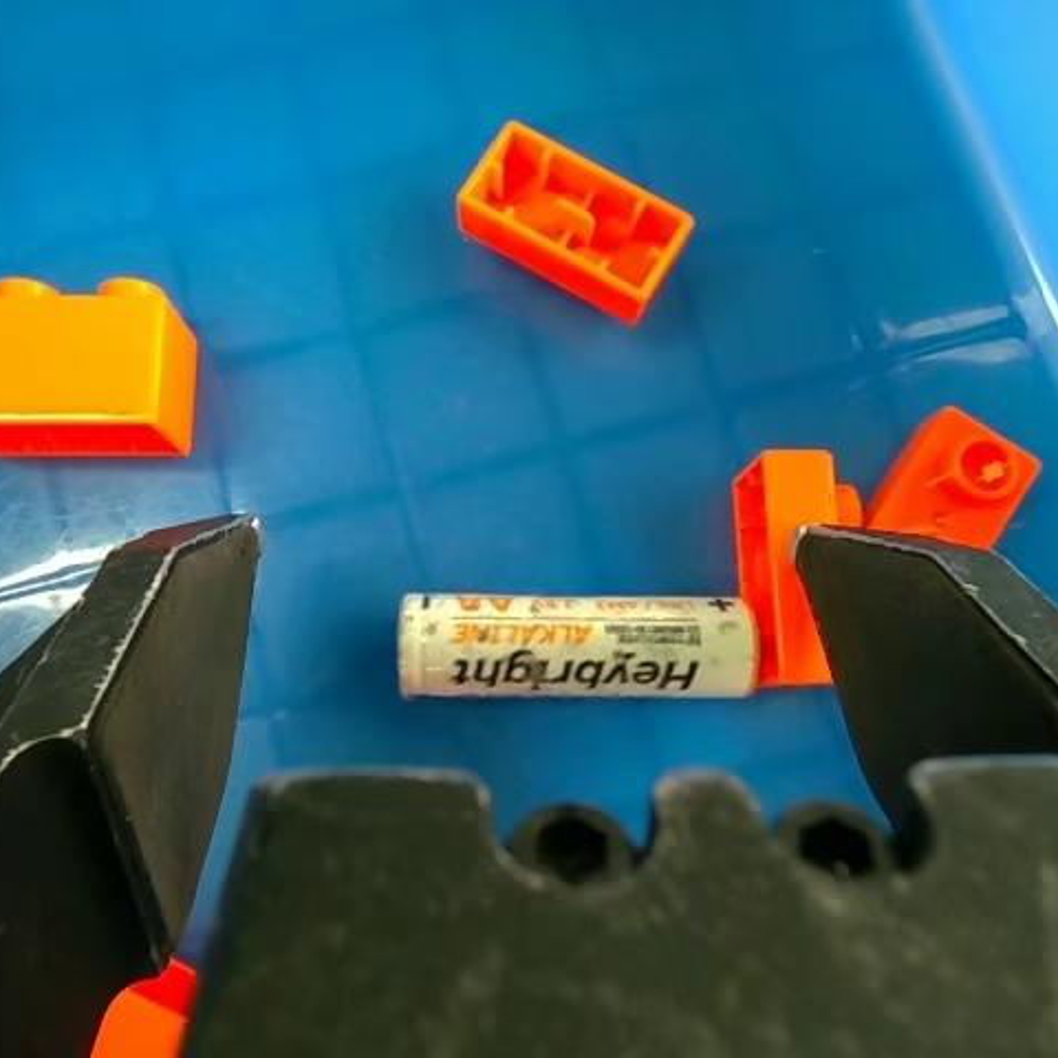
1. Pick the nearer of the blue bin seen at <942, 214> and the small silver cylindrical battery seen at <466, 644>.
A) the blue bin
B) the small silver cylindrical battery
B
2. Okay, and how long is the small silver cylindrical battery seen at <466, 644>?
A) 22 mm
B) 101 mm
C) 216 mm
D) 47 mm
D
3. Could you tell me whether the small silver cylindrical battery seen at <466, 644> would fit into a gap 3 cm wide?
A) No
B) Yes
B
